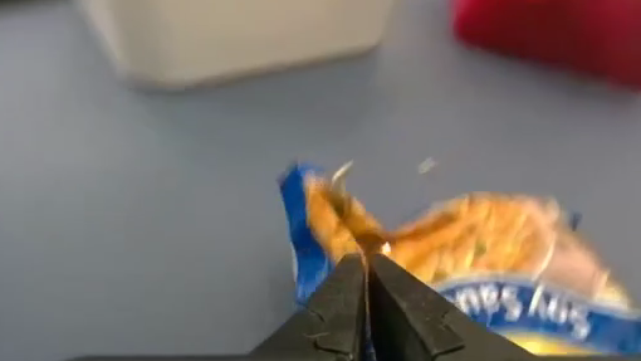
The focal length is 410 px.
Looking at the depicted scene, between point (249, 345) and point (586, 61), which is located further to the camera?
point (586, 61)

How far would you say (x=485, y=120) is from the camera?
25.1 cm

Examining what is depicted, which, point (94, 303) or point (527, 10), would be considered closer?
point (94, 303)

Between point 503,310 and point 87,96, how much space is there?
20.7 cm

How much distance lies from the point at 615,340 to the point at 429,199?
0.307 feet

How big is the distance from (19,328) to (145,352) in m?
0.038

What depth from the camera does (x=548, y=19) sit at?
0.295m

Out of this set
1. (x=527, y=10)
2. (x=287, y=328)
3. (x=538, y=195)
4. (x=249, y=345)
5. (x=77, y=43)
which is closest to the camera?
(x=287, y=328)

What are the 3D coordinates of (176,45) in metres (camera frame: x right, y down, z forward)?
(-0.070, -0.066, 0.204)

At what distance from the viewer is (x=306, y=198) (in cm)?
12.9

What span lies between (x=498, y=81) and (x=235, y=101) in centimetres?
18.9

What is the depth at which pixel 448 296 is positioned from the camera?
0.117 metres

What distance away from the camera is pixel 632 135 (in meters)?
0.270

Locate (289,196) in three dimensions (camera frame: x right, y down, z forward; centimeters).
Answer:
(-1.0, 0.5, 13.3)

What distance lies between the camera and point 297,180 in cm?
13.3

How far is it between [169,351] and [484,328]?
0.323ft

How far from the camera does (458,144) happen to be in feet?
0.750

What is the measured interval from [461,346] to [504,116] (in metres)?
0.232

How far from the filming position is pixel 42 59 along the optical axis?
220 millimetres

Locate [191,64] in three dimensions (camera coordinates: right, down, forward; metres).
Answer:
(-0.067, -0.060, 0.216)

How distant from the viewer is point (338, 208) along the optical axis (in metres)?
0.129

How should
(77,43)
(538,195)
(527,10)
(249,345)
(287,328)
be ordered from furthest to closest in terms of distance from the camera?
(527,10) → (77,43) → (538,195) → (249,345) → (287,328)

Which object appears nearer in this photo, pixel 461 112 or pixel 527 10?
pixel 461 112
